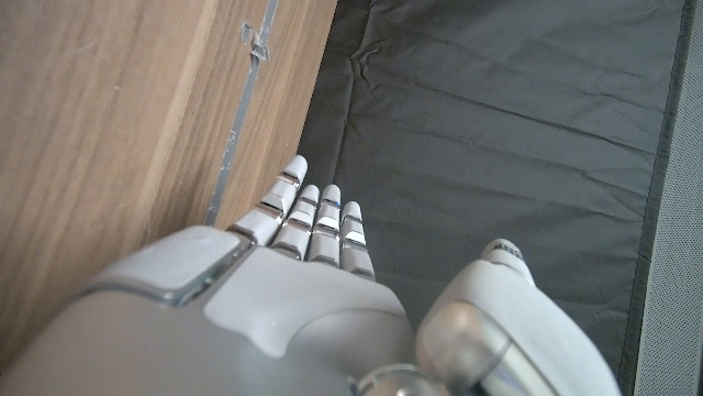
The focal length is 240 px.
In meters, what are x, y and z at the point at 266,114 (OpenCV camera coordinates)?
(-0.108, -0.102, 0.295)

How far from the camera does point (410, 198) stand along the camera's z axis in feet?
1.735

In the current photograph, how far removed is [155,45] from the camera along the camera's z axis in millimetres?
128

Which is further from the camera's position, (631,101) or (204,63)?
(631,101)

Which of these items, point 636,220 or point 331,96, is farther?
point 636,220

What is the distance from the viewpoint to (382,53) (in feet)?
1.747

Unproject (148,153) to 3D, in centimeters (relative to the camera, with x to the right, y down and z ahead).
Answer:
(-11.9, -2.8, 14.1)

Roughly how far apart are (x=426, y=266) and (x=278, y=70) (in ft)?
1.428

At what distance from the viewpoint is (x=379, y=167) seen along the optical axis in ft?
1.718

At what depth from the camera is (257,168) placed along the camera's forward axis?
312mm

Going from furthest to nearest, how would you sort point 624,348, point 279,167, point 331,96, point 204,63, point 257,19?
point 624,348
point 331,96
point 279,167
point 257,19
point 204,63

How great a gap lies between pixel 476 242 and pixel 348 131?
360mm

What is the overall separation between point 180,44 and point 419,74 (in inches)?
19.60

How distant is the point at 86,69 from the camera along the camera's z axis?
100mm

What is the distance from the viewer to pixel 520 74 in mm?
567

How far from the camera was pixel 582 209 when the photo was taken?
0.574m

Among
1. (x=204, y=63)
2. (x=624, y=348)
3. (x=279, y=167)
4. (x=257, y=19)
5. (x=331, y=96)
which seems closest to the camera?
(x=204, y=63)

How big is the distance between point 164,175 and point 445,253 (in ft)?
1.662

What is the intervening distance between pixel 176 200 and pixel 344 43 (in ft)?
1.594

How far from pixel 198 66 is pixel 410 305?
508 mm

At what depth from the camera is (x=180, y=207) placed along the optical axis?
18.1 centimetres

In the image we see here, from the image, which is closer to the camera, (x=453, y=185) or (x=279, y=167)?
(x=279, y=167)

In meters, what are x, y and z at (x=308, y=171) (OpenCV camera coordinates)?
(-0.100, -0.069, 0.510)
